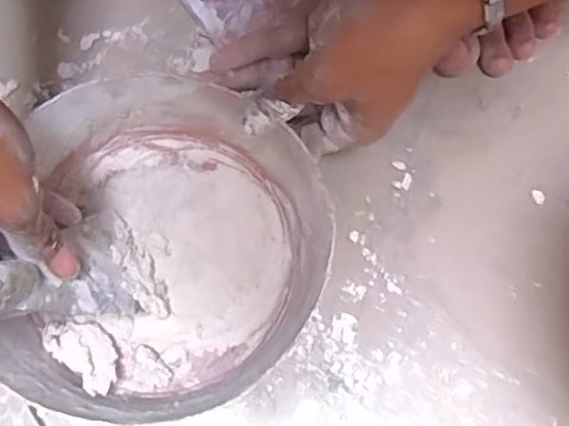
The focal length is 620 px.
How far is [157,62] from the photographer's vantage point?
0.42 metres

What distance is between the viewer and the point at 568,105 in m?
0.42

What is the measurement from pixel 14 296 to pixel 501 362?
0.27 m

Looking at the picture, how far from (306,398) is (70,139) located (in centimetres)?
20.6

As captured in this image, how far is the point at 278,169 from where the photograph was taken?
372mm

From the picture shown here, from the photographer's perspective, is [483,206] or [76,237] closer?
[76,237]

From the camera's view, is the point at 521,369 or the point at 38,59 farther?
the point at 38,59

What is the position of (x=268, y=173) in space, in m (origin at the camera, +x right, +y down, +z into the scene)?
(-0.010, -0.025, 0.384)

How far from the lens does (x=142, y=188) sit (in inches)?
15.38

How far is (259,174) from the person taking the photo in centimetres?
39.1

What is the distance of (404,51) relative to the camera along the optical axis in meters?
0.29

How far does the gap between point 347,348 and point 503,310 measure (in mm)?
97

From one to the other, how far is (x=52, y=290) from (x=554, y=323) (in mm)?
284

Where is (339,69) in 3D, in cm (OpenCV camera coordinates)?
(2.6, -6.8, 29.1)

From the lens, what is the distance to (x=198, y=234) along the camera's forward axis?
0.38 metres

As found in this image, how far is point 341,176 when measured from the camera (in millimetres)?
398

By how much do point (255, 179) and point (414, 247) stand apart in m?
0.11

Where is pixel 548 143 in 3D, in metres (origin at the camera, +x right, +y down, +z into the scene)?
(0.172, -0.046, 0.408)

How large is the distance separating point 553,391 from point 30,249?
29.5 cm

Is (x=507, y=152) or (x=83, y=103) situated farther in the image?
(x=507, y=152)

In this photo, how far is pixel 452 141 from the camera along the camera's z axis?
1.335ft
